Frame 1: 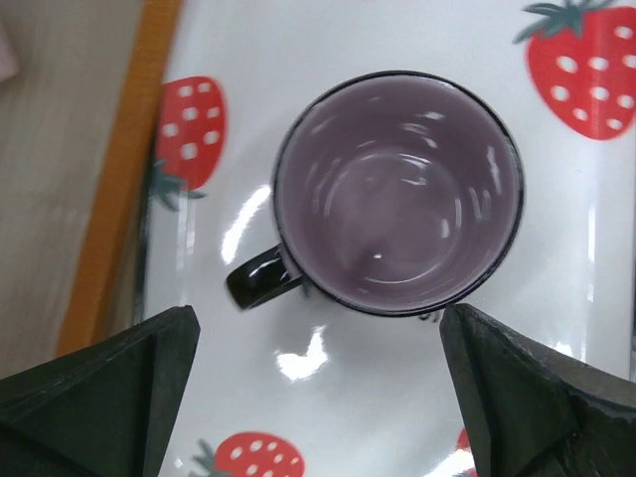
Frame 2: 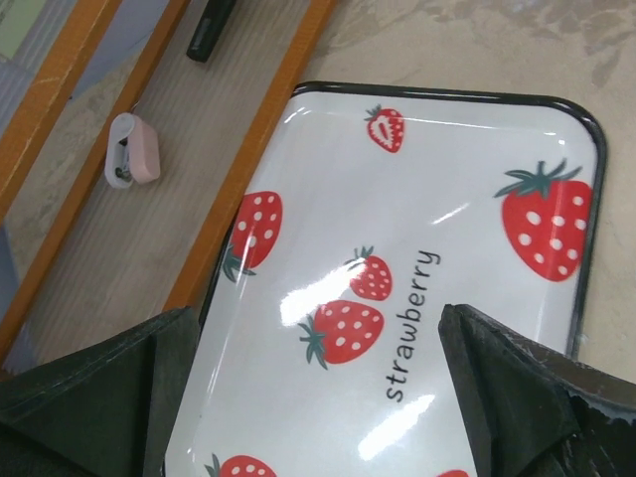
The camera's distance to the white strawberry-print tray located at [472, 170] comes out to 311 mm.
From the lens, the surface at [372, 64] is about 370 mm away.
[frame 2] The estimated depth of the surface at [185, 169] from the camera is 401 mm.
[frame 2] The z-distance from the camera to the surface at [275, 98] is 364 mm.
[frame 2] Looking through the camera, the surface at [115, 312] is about 393 mm away.
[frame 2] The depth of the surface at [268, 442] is 312 mm.
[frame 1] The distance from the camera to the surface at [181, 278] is 250 mm.
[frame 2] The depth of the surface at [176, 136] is 412 mm.
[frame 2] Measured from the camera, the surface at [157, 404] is 118 mm away.
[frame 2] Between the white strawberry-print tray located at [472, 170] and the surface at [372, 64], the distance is 135 mm.
